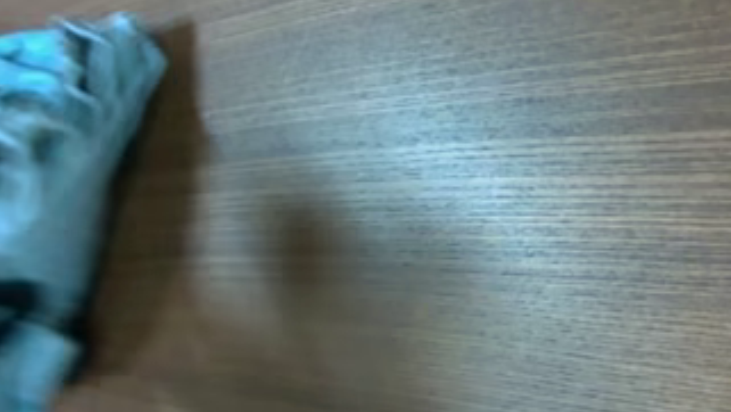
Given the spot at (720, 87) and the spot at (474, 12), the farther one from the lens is the spot at (474, 12).
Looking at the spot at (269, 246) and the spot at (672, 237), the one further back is the spot at (269, 246).
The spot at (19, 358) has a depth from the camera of 0.35 m.
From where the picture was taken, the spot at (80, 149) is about 0.36 m away.
